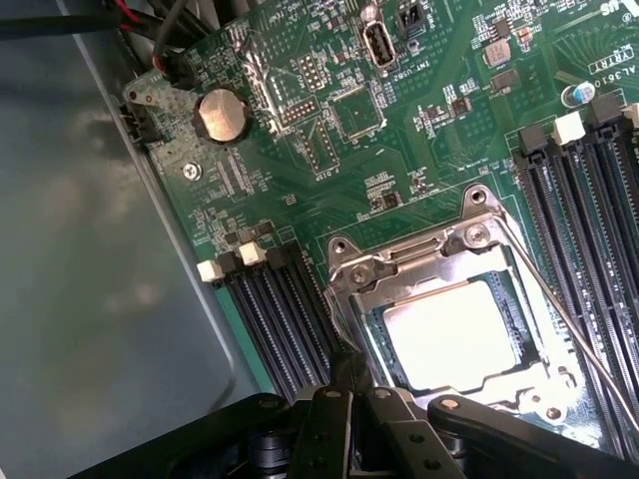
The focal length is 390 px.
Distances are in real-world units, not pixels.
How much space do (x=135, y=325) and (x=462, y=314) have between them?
4.73 inches

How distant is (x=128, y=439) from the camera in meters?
0.12

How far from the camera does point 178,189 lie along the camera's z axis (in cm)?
17.2

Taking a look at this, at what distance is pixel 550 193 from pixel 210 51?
13.8 cm

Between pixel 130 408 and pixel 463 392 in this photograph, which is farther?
pixel 463 392

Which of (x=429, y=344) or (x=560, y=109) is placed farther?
(x=429, y=344)

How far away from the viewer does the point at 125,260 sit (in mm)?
143

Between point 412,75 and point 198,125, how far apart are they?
8.5 cm

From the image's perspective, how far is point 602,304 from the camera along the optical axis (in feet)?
0.47

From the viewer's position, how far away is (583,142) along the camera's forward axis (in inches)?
5.00

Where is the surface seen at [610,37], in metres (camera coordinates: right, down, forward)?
(0.094, -0.067, 0.125)

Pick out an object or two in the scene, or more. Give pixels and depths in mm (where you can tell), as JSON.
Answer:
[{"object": "thin metal lever", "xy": [579, 339]}, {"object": "motherboard socket", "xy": [400, 264], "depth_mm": 152}, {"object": "cpu", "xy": [449, 339], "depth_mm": 153}, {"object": "coin battery", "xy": [219, 116], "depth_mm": 155}]

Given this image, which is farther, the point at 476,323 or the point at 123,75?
the point at 123,75

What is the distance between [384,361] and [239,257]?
74 millimetres

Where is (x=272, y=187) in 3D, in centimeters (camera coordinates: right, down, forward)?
(-1.9, -2.3, 16.2)

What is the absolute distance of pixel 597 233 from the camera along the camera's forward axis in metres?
0.14

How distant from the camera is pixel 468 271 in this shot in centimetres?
14.5

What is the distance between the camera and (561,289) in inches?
5.70
